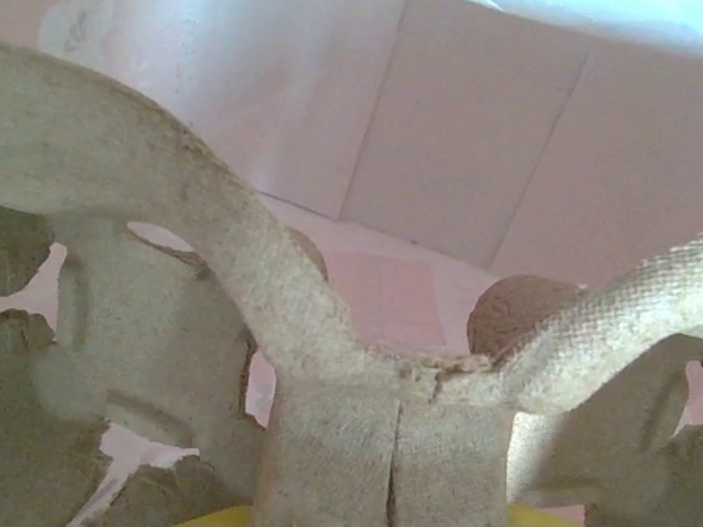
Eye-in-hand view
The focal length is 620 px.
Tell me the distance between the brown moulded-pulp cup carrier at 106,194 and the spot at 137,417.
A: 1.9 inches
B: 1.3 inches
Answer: A
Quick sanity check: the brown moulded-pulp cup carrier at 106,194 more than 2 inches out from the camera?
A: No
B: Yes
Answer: B
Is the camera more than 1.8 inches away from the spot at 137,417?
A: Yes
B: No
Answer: A
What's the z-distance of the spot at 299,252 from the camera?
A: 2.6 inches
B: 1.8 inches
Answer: A
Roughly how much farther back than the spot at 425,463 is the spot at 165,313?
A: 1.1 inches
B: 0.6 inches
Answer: A
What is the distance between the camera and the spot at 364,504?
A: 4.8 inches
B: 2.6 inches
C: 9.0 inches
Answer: B
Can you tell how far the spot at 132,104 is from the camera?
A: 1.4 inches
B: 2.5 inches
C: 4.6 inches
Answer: B
